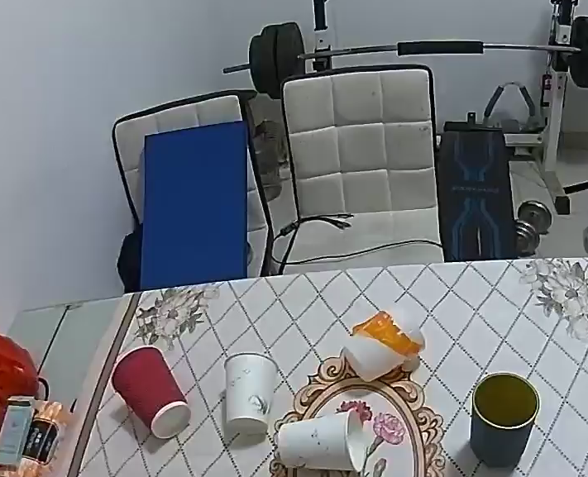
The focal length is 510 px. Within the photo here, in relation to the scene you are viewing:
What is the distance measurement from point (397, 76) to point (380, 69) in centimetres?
5.0

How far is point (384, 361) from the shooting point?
2.064 ft

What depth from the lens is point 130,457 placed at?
654mm

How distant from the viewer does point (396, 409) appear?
0.618 metres

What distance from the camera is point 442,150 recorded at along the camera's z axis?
2.149 m

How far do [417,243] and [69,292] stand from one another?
3.031 feet

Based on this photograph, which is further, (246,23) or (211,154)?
(246,23)

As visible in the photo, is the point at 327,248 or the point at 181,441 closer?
the point at 181,441

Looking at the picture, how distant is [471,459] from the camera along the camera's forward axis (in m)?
0.537

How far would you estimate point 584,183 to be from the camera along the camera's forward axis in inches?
85.92

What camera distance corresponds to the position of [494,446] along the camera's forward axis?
0.486 m

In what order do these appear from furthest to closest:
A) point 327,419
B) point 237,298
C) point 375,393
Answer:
point 237,298 > point 375,393 > point 327,419

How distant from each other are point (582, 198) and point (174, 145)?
176.4cm

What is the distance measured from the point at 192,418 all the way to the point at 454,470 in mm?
368

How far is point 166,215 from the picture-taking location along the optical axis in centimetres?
137.6

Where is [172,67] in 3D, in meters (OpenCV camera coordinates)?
(-0.478, -0.650, 1.819)

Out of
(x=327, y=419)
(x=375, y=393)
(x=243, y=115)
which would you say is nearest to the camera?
(x=327, y=419)

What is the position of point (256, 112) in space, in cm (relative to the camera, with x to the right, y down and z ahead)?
(-19.6, -60.0, 239.8)

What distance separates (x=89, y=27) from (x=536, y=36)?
6.133 feet

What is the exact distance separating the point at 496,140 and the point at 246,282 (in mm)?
1671

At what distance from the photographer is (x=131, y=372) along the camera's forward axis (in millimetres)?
679

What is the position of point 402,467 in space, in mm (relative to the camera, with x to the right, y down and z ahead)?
(123, 270, 552)

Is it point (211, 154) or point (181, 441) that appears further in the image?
point (211, 154)
